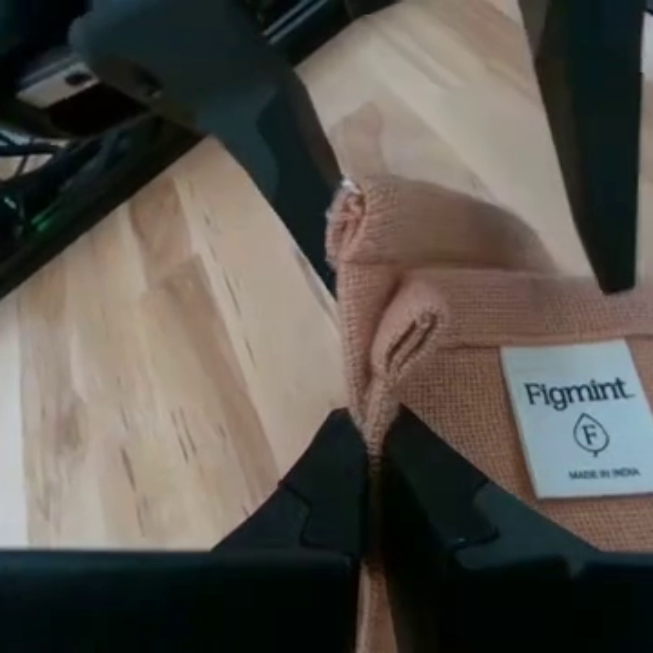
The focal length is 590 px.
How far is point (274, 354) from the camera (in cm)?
25.8
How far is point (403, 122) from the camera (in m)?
0.29
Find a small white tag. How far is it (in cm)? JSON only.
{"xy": [592, 438], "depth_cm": 10.5}
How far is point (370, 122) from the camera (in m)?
0.30
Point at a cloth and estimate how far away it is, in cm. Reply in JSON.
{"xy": [454, 291], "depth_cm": 11.6}
